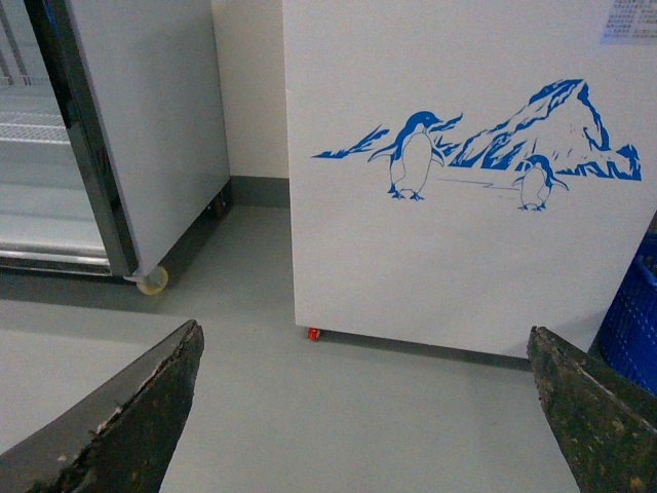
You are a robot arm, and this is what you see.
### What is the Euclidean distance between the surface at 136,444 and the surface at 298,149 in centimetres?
The Euclidean distance from the surface at 136,444 to the surface at 298,149 measures 53.8 cm.

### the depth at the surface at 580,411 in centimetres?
In this image, the depth of the surface at 580,411 is roughly 8.1 cm.

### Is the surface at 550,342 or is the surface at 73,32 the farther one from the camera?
Between the surface at 550,342 and the surface at 73,32, the more distant from the lens is the surface at 73,32.

